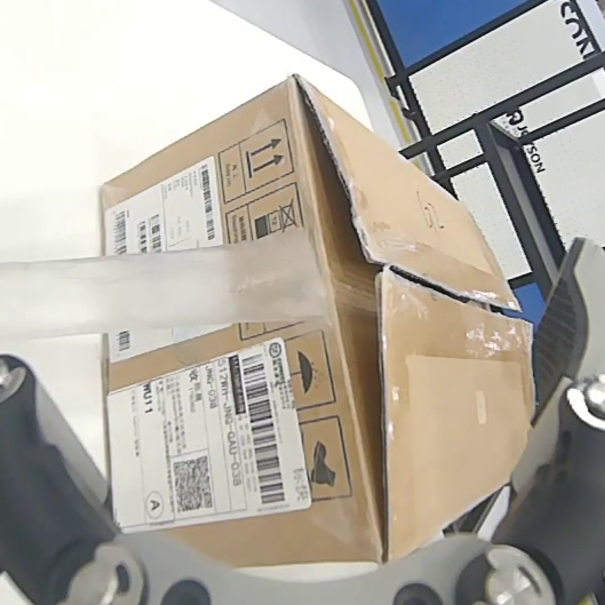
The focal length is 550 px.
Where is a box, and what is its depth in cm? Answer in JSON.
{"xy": [350, 432], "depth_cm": 21.7}
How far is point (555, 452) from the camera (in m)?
0.08
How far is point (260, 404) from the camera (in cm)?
24.2
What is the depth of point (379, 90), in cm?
327.0
